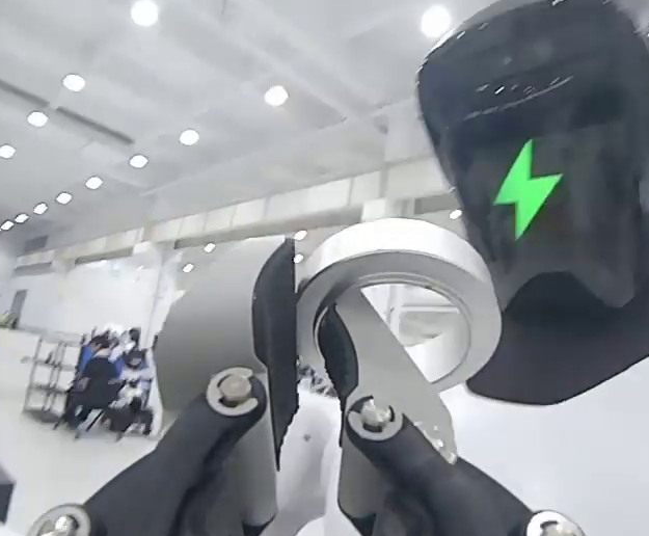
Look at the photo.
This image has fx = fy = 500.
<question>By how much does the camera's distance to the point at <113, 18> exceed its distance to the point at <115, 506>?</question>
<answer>4.792 meters behind.</answer>
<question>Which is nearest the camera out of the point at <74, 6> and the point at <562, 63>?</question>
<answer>That would be the point at <562, 63>.</answer>
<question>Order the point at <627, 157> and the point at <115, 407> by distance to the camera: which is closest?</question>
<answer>I'd say the point at <627, 157>.</answer>
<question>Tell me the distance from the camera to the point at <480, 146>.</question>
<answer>Close to 0.351 meters.</answer>
